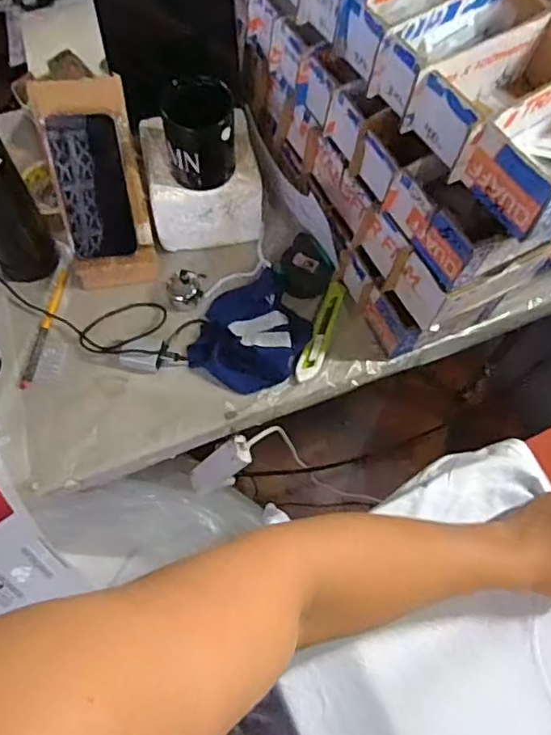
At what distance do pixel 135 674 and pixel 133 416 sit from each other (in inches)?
21.59

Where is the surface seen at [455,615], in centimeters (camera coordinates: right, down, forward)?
(15.8, 22.1, 50.6)

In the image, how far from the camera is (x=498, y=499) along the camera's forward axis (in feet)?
1.838

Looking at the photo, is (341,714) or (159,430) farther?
(159,430)

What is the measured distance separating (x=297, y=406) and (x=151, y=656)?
1.808ft

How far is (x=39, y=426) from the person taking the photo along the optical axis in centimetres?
72.2

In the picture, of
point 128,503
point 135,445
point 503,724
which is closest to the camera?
point 503,724

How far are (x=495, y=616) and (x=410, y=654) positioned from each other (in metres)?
0.083

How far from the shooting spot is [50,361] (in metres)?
0.758

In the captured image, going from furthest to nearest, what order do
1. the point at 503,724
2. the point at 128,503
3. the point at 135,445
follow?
the point at 128,503 → the point at 135,445 → the point at 503,724

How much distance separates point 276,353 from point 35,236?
1.168ft

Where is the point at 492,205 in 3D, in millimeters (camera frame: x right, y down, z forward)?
(206, -151, 566)

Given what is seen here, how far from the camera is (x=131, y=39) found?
2.416ft

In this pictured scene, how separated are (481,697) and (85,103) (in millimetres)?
717

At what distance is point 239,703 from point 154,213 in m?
0.632

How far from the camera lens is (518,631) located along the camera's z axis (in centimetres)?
50.5

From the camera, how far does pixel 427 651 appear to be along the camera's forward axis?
496 millimetres

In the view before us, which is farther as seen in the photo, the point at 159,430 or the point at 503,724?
the point at 159,430

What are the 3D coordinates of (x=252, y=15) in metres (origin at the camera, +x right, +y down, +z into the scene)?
(-0.030, -0.436, 0.755)

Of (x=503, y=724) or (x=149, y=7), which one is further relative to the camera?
(x=149, y=7)

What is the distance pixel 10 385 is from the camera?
740 millimetres

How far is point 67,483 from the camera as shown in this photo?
27.15 inches

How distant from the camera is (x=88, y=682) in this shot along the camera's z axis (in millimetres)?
181
